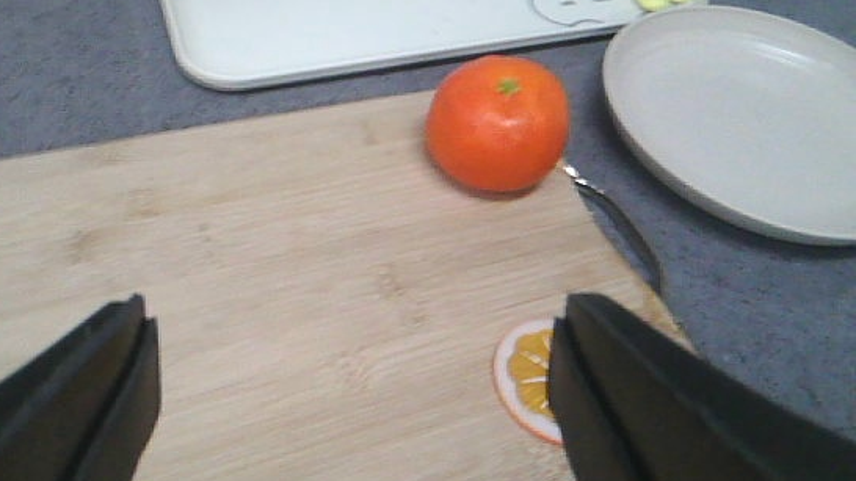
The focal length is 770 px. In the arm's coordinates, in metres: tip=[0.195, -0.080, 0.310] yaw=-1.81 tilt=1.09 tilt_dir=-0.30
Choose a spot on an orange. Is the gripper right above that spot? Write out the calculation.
Orange: at (499, 115)
Going straight down, the gripper lands: below the picture
Gap right in the picture ≈ 0.090 m
Gap up in the picture ≈ 0.212 m
Picture right, in the arm's axes = (cos(yaw), sin(yaw)) = (cos(-1.81), sin(-1.81)) = (-0.237, -0.972)
Picture up, in the arm's axes = (-sin(yaw), cos(yaw)) = (0.972, -0.237)
Move = gap right · picture right + gap up · picture up = 0.090 · (-0.237, -0.972) + 0.212 · (0.972, -0.237) = (0.185, -0.138) m
New position = tip + move = (0.195, -0.080) + (0.185, -0.138) = (0.380, -0.218) m
Length of the move = √(0.185² + (-0.138)²) = 0.231 m
Lined up (within 0.02 m)? 0.231 ≥ 0.02, so no
